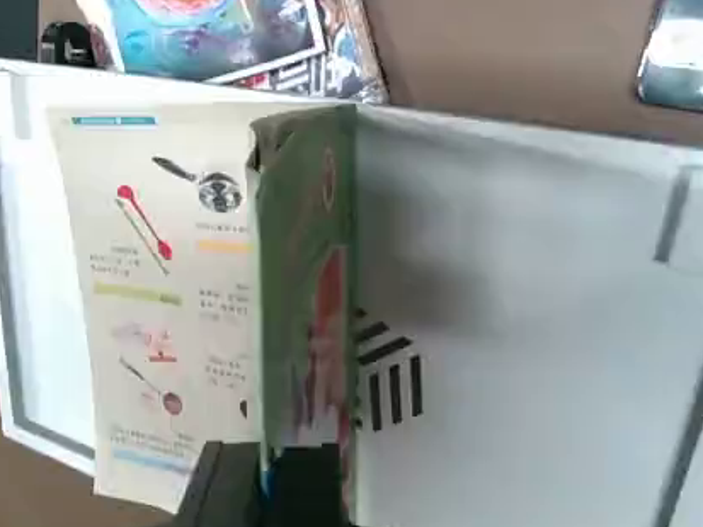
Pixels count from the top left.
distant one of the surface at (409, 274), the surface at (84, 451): The surface at (84, 451)
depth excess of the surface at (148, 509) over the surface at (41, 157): 23.5 cm
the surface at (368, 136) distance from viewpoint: 29.2 cm
